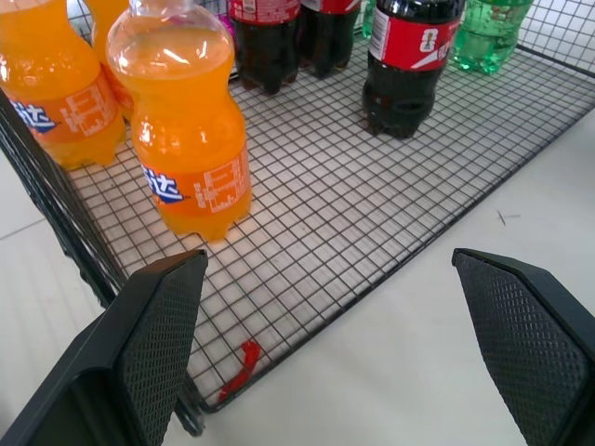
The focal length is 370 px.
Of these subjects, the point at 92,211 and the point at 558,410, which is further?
the point at 92,211

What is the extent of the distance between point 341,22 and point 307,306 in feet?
0.85

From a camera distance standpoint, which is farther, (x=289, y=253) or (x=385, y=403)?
(x=289, y=253)

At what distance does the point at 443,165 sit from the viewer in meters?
0.30

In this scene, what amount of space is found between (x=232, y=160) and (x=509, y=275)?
0.512 ft

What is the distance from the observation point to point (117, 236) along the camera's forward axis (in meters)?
0.25

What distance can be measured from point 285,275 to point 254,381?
0.07 m

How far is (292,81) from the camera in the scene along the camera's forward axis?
0.36 metres

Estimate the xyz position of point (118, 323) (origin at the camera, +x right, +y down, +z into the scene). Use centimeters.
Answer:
(-3.2, 1.8, 6.6)

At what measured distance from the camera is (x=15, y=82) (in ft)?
0.72

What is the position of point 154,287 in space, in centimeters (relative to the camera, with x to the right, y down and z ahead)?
(-2.9, 1.3, 7.5)

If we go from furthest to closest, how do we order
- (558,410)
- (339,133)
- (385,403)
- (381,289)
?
(339,133)
(381,289)
(385,403)
(558,410)

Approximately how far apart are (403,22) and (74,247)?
0.24 metres

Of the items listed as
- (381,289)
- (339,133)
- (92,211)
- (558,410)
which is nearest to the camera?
(558,410)

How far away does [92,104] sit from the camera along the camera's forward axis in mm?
251

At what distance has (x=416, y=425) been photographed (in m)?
0.18

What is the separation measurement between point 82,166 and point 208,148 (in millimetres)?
157

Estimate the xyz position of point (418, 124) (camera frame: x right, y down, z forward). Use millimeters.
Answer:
(105, -86, 310)

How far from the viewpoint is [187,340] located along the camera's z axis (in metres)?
0.09

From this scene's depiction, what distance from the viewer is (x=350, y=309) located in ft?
0.71

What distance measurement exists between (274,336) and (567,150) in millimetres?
297

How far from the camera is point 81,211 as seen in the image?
0.26 metres
